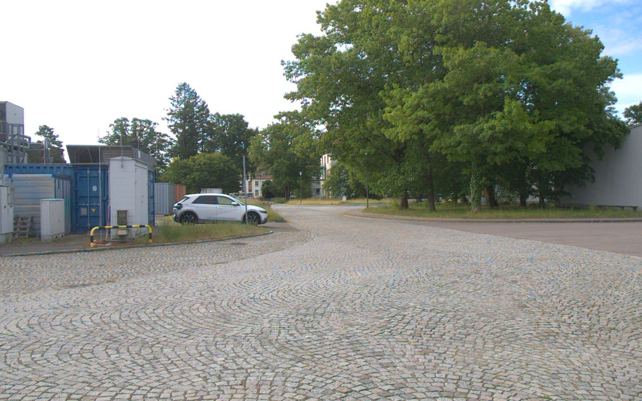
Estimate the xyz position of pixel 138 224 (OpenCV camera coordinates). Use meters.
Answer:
(-6.10, 0.77, 19.79)

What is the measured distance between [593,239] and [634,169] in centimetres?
2124

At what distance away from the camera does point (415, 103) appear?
3277cm

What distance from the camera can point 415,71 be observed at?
3801 cm

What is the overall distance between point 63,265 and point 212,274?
511 cm

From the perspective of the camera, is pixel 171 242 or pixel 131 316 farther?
pixel 171 242

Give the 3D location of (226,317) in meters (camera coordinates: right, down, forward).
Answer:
(-1.18, 1.40, 7.41)

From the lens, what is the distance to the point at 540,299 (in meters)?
8.72

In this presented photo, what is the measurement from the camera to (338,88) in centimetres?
4251

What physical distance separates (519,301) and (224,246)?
12.8m

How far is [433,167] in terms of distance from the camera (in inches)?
1538

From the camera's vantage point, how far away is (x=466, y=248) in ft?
53.9

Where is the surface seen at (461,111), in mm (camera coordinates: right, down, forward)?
(8556, -5162, 35786)

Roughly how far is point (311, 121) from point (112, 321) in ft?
134

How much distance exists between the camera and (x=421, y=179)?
41.4 meters

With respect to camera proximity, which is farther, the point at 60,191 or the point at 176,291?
the point at 60,191

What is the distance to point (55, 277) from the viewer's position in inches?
503

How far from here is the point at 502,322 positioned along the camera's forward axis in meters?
7.38

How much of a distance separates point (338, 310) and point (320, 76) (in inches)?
1385

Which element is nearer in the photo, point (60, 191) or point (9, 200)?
point (9, 200)

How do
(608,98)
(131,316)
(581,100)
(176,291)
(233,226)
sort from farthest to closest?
1. (608,98)
2. (581,100)
3. (233,226)
4. (176,291)
5. (131,316)

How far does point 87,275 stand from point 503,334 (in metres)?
9.59

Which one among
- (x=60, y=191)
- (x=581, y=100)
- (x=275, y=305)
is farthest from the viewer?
(x=581, y=100)
